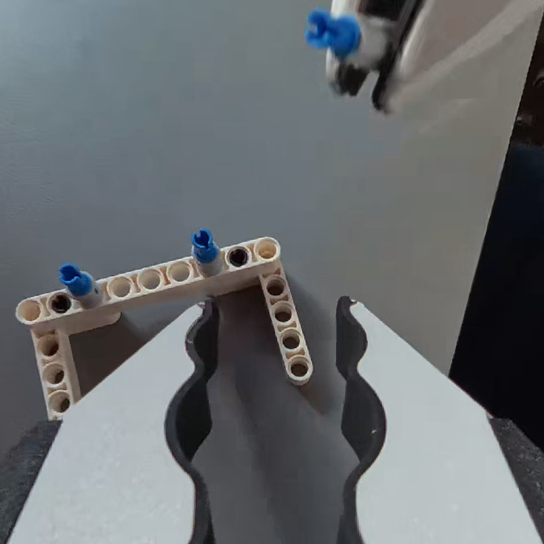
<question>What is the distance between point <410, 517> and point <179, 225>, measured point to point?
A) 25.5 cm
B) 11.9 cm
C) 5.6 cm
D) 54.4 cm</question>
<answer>B</answer>
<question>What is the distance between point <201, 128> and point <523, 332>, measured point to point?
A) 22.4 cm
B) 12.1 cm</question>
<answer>A</answer>
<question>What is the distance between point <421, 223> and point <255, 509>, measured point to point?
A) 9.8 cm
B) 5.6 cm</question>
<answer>A</answer>
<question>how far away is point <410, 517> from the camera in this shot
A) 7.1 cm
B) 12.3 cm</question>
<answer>A</answer>
